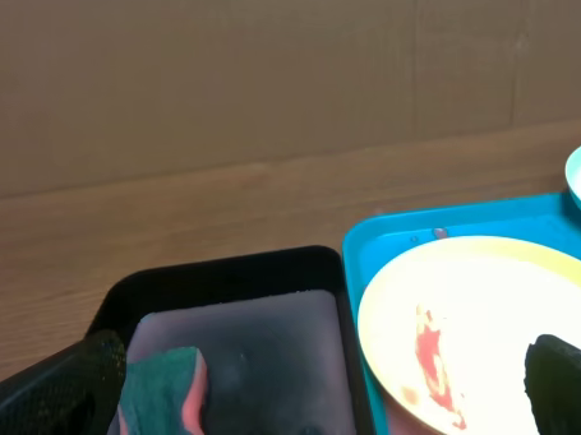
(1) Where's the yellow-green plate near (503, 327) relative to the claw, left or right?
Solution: right
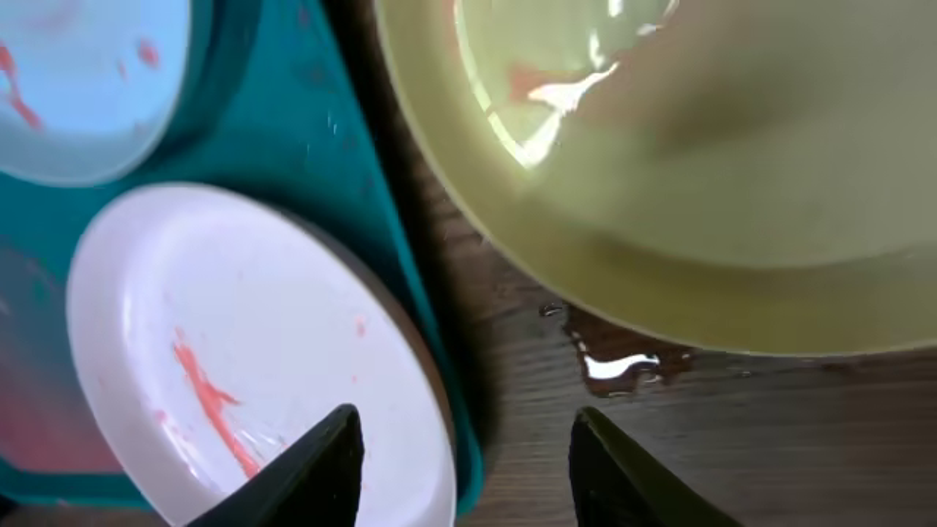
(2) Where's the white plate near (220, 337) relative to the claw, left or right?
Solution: left
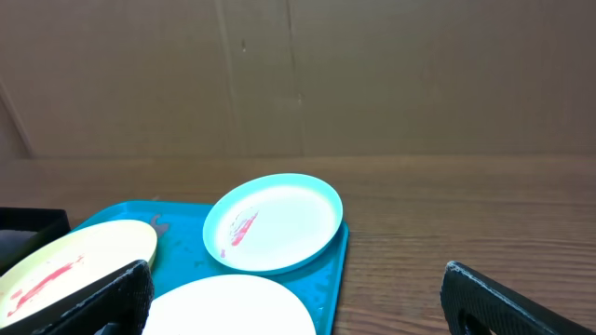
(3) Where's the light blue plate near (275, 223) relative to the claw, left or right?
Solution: left
